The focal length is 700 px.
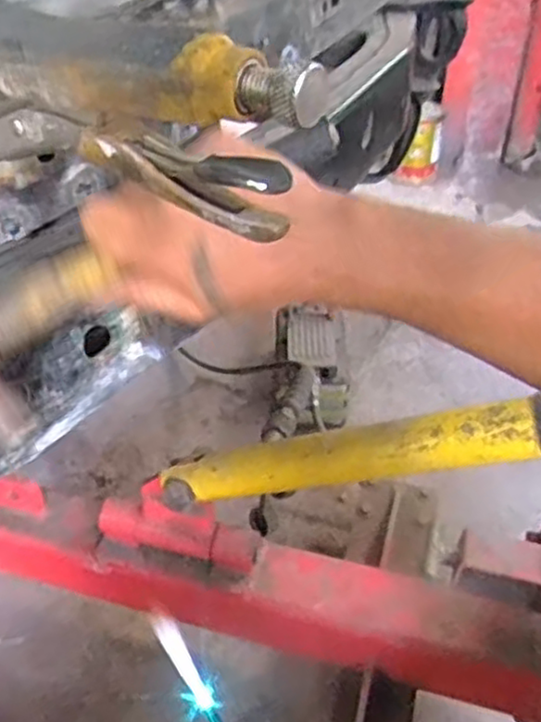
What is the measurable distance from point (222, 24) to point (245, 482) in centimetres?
44.0

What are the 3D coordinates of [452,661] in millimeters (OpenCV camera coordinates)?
(202, 335, 785)

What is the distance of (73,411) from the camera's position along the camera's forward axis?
0.465 m

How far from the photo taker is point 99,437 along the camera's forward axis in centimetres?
126.7

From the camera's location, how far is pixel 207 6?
486 millimetres

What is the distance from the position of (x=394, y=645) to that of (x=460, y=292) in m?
0.599

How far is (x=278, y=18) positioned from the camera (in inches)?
22.64

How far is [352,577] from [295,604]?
0.075 m

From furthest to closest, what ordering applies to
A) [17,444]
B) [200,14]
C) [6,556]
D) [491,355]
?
[6,556], [200,14], [17,444], [491,355]

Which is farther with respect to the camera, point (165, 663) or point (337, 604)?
point (165, 663)

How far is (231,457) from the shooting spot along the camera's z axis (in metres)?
0.749

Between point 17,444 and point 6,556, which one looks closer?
point 17,444

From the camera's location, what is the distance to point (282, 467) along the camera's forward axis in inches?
28.61

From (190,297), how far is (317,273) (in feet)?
0.209

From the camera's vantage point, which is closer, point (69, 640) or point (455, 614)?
point (455, 614)

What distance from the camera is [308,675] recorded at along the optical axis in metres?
0.853

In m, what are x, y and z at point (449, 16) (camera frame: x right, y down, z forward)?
(0.240, -0.465, 0.988)

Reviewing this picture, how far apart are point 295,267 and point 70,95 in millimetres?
141

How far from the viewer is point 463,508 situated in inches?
46.76

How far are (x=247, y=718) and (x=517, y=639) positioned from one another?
349 millimetres

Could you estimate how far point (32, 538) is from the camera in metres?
0.893

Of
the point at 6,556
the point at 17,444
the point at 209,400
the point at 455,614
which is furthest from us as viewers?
the point at 209,400

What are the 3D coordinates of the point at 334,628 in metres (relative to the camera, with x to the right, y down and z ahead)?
(0.075, 0.314, 0.817)
